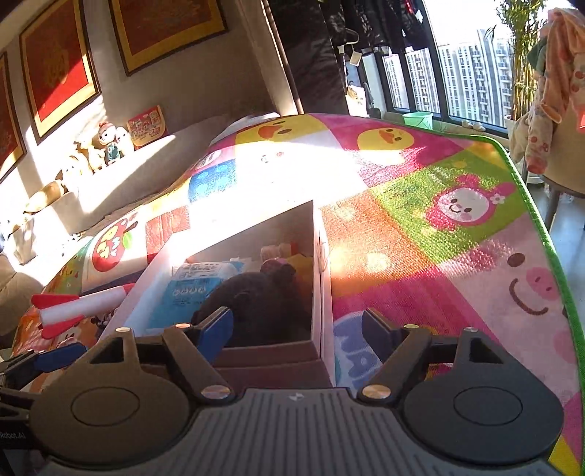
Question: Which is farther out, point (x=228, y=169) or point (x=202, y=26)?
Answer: point (x=202, y=26)

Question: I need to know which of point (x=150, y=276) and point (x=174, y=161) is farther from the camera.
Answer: point (x=174, y=161)

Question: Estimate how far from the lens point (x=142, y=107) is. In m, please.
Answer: 1.356

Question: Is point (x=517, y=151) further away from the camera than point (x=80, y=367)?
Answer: Yes

